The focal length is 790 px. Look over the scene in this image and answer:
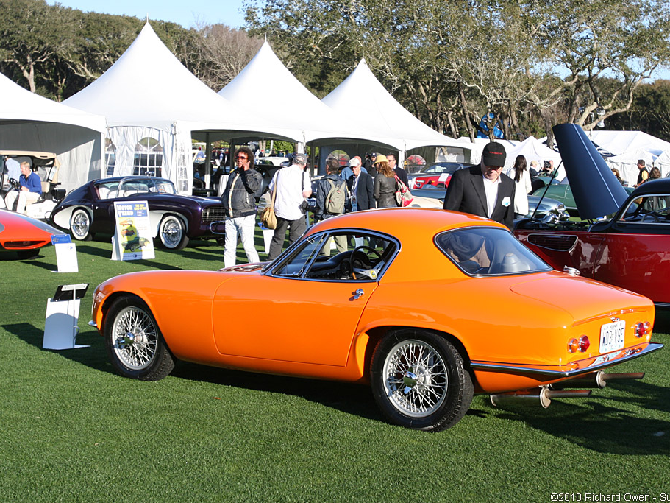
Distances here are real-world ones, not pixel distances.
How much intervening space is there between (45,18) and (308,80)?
72.5 ft

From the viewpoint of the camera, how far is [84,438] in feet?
15.5

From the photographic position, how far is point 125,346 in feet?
20.5

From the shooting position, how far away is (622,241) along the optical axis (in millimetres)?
8075

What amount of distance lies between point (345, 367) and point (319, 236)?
102 centimetres

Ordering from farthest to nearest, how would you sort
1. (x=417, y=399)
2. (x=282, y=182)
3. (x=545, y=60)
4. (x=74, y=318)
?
(x=545, y=60) > (x=282, y=182) > (x=74, y=318) > (x=417, y=399)

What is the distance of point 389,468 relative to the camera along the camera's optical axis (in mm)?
4206

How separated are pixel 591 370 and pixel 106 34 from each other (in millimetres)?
72220

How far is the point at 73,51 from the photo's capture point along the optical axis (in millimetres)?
68278

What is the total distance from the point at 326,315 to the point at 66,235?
8.66 metres

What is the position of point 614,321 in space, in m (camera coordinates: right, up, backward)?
(1.71, -0.43, -4.79)

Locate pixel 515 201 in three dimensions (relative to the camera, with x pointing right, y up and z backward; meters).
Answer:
(1.91, 0.53, -8.31)

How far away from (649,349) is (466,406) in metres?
1.37

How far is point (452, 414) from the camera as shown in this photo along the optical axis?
472 centimetres

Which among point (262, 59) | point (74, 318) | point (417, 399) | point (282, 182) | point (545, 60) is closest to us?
point (417, 399)

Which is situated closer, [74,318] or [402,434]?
[402,434]

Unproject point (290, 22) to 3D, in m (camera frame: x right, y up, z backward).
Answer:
(-2.88, 14.97, -51.63)

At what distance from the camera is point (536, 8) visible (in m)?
48.0

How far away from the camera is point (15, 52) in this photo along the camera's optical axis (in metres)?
65.9

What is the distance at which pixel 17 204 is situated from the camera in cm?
1957

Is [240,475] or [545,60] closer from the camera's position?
[240,475]

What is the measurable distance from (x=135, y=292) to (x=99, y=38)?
69.1 meters

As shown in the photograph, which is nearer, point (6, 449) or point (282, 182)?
point (6, 449)
